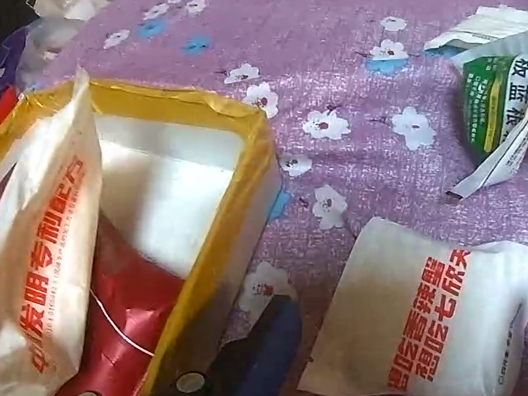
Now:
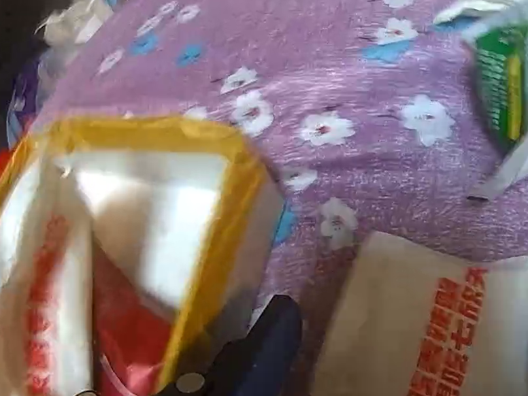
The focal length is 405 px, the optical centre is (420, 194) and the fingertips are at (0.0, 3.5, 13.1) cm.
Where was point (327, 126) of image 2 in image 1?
[326, 123]
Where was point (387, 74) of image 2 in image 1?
[383, 85]
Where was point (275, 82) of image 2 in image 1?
[284, 79]
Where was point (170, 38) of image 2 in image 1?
[177, 26]
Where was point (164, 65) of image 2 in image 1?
[170, 51]
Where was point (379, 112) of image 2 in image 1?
[373, 116]
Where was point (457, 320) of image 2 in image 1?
[441, 295]
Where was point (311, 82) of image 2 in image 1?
[318, 82]
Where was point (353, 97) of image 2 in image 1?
[352, 100]
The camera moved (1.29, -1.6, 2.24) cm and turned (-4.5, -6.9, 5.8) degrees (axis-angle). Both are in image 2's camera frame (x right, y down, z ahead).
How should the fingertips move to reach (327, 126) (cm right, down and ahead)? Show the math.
Match in image 1: (326, 123)
Lens distortion: small
Corrected for the turn = (326, 123) rotated by (4.5, 6.9, -5.8) degrees = (367, 99)
Disparity in x = 367 − 327 = 40 px
Pixels from centre = 367 − 420 = -53 px
Depth = (focal length × move right − pixels from centre × move ahead) / disparity = (405 × 1.29 − (-53) × 2.24) / 40 = (522.45 − (-118.72)) / 40 = 641.17 / 40 = 16.0 cm
Right of the camera ≈ -3.8 cm
Down from the camera ≈ -2.8 cm
From the fingertips = (right, down, depth) − fingertips = (-3.8, -2.8, 16.0) − (0.0, 3.5, 13.1) = (-3.8, -6.3, 2.9) cm
Between the fingers? no
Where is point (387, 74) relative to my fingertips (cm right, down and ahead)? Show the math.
Match in image 1: (383, 85)
Lens distortion: small
Corrected for the turn = (383, 85) rotated by (4.5, 6.9, -5.8) degrees = (419, 53)
Disparity in x = 419 − 387 = 32 px
Pixels from centre = 419 − 420 = -1 px
Depth = (focal length × move right − pixels from centre × move ahead) / disparity = (405 × 1.29 − (-1) × 2.24) / 32 = (522.45 − (-2.24)) / 32 = 524.69 / 32 = 16.4 cm
Right of the camera ≈ -1.4 cm
Down from the camera ≈ -5.0 cm
From the fingertips = (right, down, depth) − fingertips = (-1.4, -5.0, 16.4) − (0.0, 3.5, 13.1) = (-1.4, -8.5, 3.3) cm
Between the fingers? no
